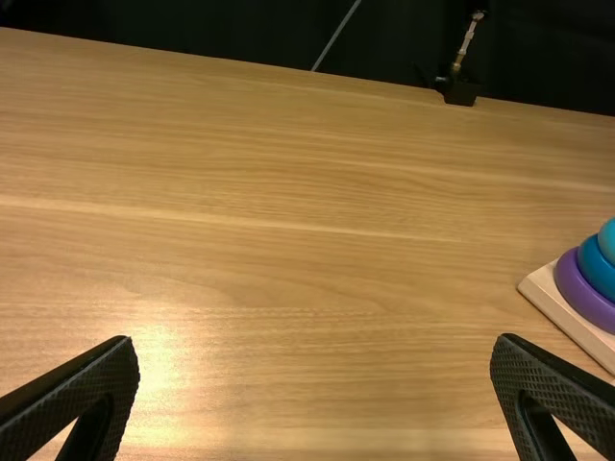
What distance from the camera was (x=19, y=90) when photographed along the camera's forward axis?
0.404m

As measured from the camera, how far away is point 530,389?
68 millimetres

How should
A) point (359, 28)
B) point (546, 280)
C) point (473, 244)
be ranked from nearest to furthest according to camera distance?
point (546, 280) < point (473, 244) < point (359, 28)

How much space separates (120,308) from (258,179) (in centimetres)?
17.0

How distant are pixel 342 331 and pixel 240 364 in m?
0.068

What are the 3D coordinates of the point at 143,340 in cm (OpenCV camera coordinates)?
(-9.9, 6.6, 22.0)

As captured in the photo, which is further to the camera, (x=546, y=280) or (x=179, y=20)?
(x=179, y=20)

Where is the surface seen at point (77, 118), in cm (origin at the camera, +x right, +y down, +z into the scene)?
(-24.0, -11.3, 38.2)

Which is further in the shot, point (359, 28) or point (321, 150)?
point (359, 28)

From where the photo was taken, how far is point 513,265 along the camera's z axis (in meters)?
0.320

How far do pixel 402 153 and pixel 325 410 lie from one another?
30.9cm

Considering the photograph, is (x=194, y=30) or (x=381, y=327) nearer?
(x=381, y=327)

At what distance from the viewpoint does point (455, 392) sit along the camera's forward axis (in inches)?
8.92

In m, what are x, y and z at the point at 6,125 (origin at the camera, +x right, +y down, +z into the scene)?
(-0.291, -0.099, 0.355)

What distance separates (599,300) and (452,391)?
0.121 meters

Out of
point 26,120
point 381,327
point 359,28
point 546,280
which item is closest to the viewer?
point 381,327

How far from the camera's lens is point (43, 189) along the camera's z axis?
300 mm

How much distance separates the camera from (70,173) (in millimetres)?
319

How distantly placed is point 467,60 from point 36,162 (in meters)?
0.691

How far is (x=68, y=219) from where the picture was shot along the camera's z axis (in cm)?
28.0

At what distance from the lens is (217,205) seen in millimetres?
319

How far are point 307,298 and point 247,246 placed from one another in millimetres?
64

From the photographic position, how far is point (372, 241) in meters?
0.315
